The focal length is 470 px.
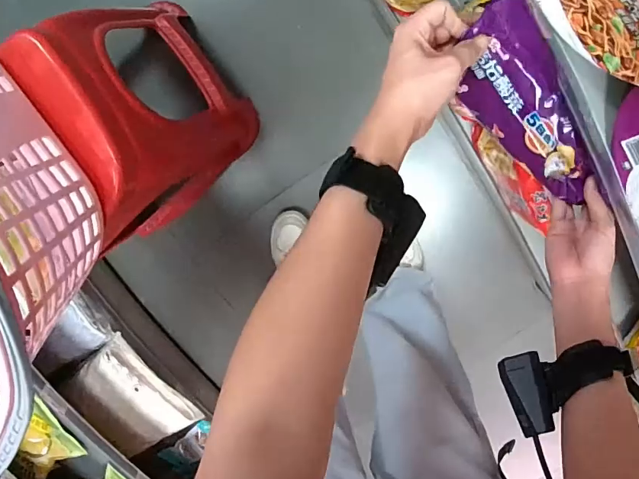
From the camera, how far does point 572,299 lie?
35.3 centimetres

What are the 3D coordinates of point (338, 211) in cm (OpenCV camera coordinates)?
(1.1, -1.6, 27.3)

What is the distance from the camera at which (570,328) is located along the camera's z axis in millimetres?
346

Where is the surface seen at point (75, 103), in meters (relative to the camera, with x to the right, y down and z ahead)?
(-0.289, -0.151, 0.474)

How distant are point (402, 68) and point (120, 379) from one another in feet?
2.819

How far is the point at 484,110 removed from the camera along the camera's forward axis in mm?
378

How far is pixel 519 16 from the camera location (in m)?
0.304

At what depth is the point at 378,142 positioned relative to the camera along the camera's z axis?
29.3 cm

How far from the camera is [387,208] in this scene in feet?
1.002

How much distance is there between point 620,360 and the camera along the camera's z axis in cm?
31.0

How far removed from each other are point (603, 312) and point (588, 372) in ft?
0.180

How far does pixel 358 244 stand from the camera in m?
0.272

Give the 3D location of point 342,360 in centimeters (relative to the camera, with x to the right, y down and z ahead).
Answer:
(1.1, 6.7, 25.6)

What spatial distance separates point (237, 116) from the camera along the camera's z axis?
2.832ft

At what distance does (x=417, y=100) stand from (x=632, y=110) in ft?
0.545
